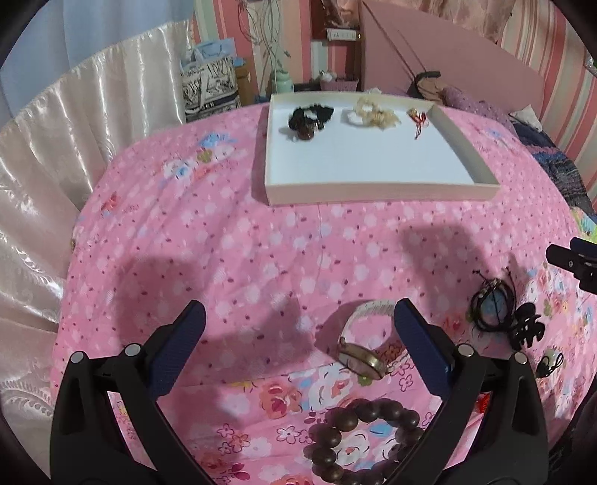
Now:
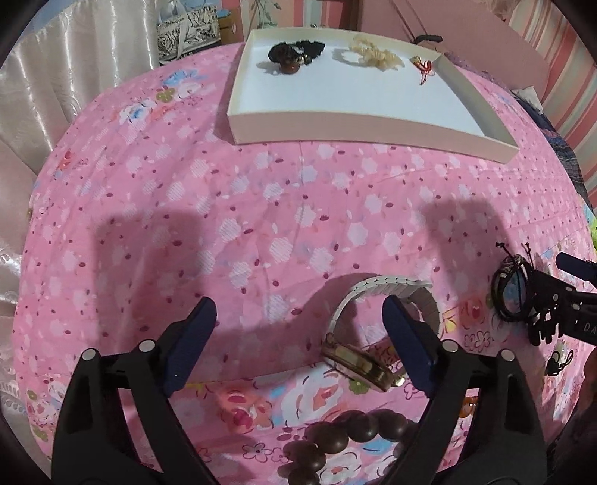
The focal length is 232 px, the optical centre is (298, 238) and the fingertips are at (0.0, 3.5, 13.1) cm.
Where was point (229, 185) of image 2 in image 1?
[267, 238]
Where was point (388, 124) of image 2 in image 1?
[385, 187]
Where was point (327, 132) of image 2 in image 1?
[338, 196]
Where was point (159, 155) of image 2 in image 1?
[207, 210]
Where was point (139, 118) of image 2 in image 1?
[185, 176]
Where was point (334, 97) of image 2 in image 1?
[343, 162]
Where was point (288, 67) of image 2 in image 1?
[305, 134]
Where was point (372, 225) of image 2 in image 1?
[372, 265]
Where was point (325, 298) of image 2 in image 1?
[339, 317]
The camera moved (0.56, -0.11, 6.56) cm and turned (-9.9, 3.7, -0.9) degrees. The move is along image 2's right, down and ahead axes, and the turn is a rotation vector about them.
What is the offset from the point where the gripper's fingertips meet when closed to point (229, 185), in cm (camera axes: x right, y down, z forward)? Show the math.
In image 1: (267, 238)
Lens distortion: too large to triangulate
Depth ~ 16.5 cm
Right of the camera ~ -5.1 cm
Down from the camera ~ -4.0 cm
Offset = (right, down, depth) - fingertips = (-5.1, -4.0, 16.5) - (0.0, 3.5, 13.1) = (-5.1, -7.5, 3.4) cm
If I closed now, would that point be between the fingertips? no
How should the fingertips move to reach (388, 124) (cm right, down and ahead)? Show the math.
In image 1: (385, 187)
Lens distortion: too large to triangulate
Depth ~ 16.3 cm
Right of the camera ~ 7.4 cm
Down from the camera ~ -9.4 cm
Offset = (right, down, depth) - fingertips = (7.4, -9.4, 16.3) - (0.0, 3.5, 13.1) = (7.4, -12.9, 3.2) cm
If I closed now, would that point be between the fingertips? no
